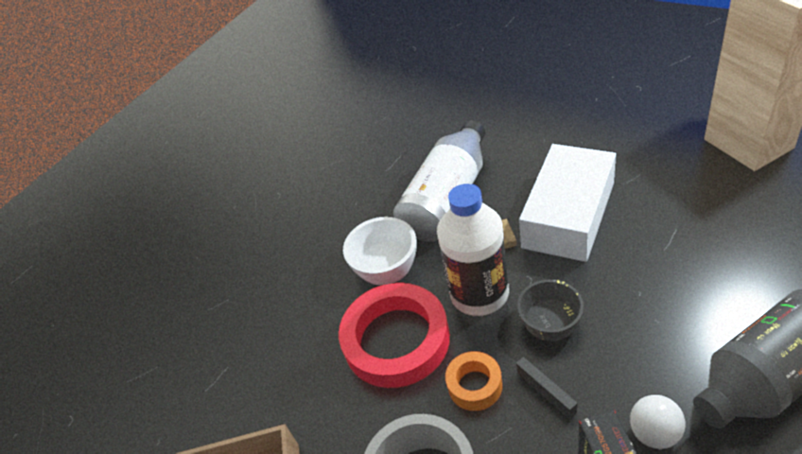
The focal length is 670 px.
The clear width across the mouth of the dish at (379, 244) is 7.3 cm.
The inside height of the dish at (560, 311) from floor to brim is 2.3 cm.
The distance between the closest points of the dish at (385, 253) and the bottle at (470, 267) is 4.3 cm.
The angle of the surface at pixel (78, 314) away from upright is 90°.
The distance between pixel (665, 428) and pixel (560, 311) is 16.3 cm.
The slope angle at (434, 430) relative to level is 89°.
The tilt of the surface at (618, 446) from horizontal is 0°.
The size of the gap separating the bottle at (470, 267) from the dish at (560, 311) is 1.9 cm.
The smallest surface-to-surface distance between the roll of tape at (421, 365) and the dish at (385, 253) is 1.0 cm.
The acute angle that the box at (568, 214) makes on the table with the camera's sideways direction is 65°.
